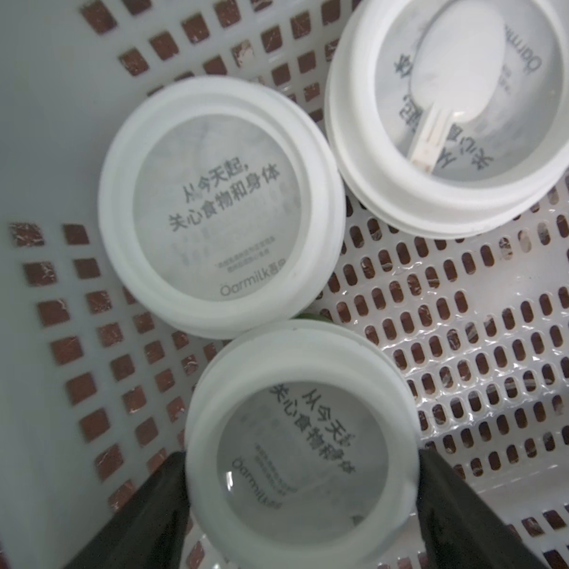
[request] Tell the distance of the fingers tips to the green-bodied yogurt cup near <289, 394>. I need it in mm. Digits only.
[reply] 23
